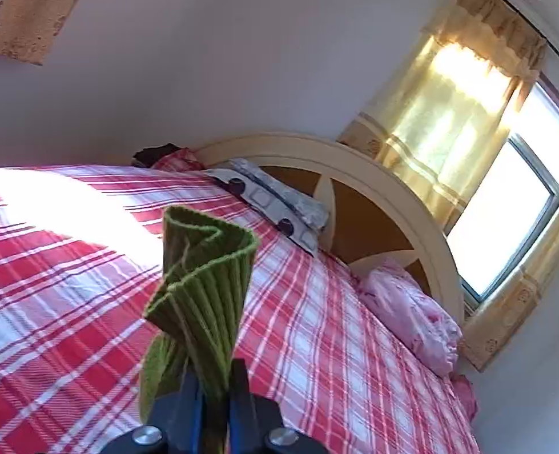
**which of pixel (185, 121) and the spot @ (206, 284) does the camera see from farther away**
pixel (185, 121)

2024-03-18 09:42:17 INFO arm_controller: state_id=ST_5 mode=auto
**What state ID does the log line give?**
The log line gives the state ID as ST_5.

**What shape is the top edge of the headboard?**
The top edge of the headboard is curved like an arch.

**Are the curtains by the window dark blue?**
No, the curtains by the window are a yellowish gold colour.

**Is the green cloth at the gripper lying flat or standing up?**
The green cloth is standing up, with its top bent over.

